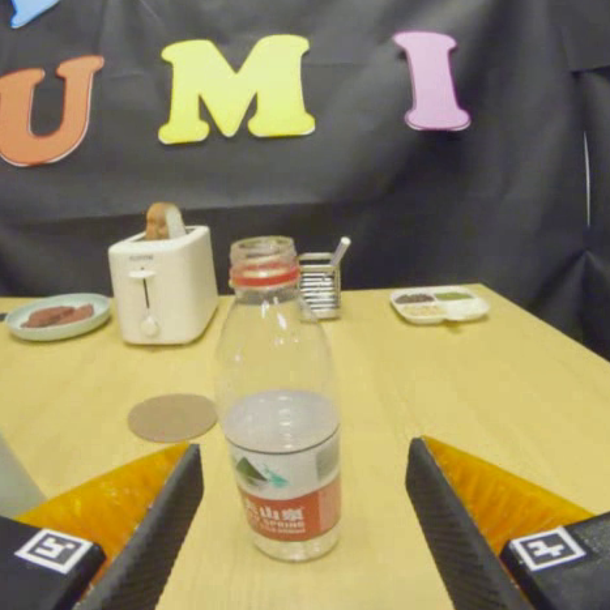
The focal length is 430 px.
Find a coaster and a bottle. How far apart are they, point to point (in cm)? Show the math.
Coaster: pixel (170, 418), depth ≈ 37.5 cm
Bottle: pixel (274, 382), depth ≈ 17.6 cm
Offset in the image plane ≈ 15.1 cm
Depth offset = 37.5 - 17.6 = 19.9 cm
Total distance = √(offset in the image plane² + depth offset²) = √(15.1² + 19.9²) = 25.0 cm
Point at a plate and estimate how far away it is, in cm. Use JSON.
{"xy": [426, 303], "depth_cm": 65.3}
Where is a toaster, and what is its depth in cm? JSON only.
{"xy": [160, 268], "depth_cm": 52.4}
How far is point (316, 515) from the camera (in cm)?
19.9
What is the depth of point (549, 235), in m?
0.877
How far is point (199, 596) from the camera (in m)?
0.180
